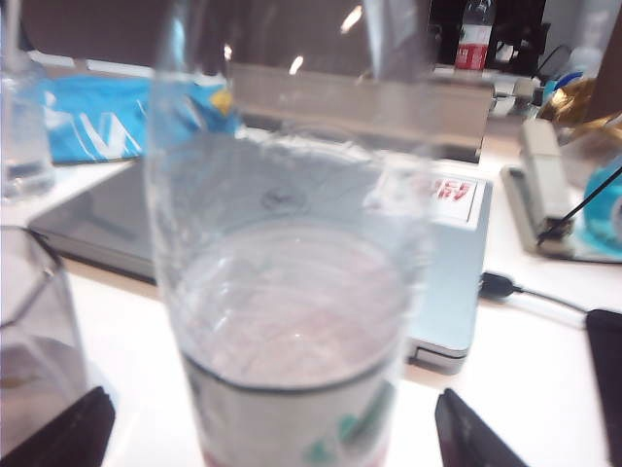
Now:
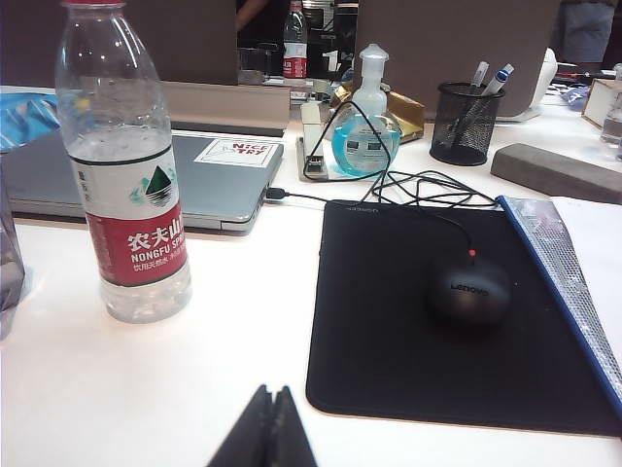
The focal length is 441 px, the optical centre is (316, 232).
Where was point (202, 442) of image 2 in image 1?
out of view
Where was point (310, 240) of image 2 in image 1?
[579, 410]
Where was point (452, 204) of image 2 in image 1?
out of view
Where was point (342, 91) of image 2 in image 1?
[561, 97]
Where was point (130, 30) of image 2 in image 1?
out of view
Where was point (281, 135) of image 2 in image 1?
[476, 160]
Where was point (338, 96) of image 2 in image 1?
[555, 104]
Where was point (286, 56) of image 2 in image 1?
[463, 42]
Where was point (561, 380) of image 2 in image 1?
out of view
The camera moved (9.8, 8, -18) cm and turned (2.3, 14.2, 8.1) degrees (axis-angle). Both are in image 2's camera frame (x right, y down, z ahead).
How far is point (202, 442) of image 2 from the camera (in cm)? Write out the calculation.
Match in image 1: out of view, so can't triangulate
Estimated depth ≈ 25.0 cm
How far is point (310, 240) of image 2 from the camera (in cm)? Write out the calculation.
Match in image 1: (579, 410)
Lens distortion: small
Corrected for the turn = (579, 410) rotated by (-2.3, -14.2, -8.1) degrees = (471, 382)
Shift in x = 471 − 310 = 161 px
Pixels from centre = 471 − 316 = 155 px
Depth = (focal length × move right − pixels from centre × move ahead) ÷ shift = (441 × 9.8 − 155 × (-18)) ÷ 161 = (4321.8 − (-2790)) ÷ 161 = 7111.8 ÷ 161 = 44.2 cm
